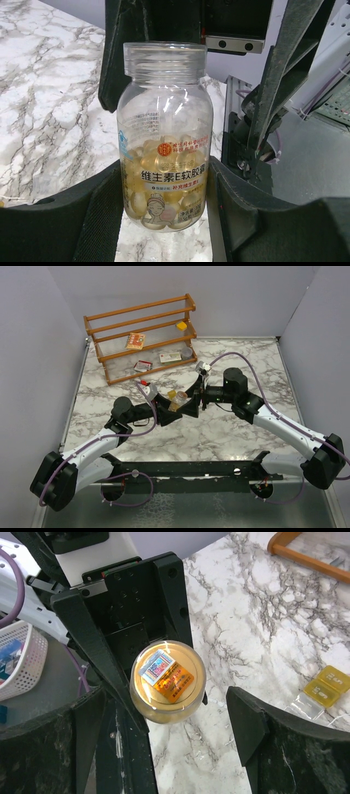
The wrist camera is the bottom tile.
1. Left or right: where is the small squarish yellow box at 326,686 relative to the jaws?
Looks like right.
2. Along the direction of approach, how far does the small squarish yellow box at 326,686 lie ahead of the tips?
Looks like 8.9 centimetres.
